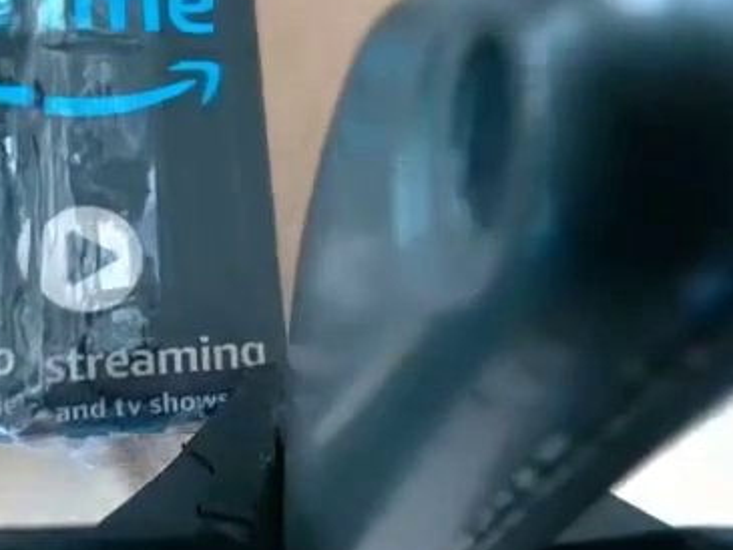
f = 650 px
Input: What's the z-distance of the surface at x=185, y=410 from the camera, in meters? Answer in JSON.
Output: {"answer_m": 0.202}
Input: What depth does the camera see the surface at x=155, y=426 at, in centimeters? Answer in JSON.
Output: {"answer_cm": 19.9}
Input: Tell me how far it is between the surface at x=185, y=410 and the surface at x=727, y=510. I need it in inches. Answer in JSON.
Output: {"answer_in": 7.5}
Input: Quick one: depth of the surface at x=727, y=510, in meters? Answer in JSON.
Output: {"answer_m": 0.240}
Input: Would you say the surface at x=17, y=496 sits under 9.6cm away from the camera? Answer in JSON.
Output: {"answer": false}
